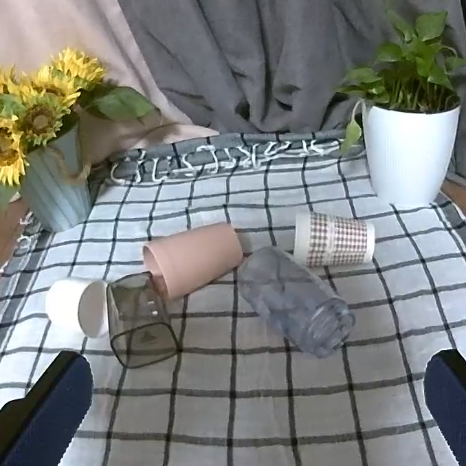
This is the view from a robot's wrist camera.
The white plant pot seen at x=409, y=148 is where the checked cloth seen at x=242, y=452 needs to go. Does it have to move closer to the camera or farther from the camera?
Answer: farther
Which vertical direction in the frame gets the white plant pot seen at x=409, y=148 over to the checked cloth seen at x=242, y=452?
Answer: down
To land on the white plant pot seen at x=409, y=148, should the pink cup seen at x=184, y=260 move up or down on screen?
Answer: up
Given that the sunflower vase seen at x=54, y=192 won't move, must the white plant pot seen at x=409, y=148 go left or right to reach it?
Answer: left
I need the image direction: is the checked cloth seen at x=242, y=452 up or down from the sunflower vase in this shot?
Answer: down
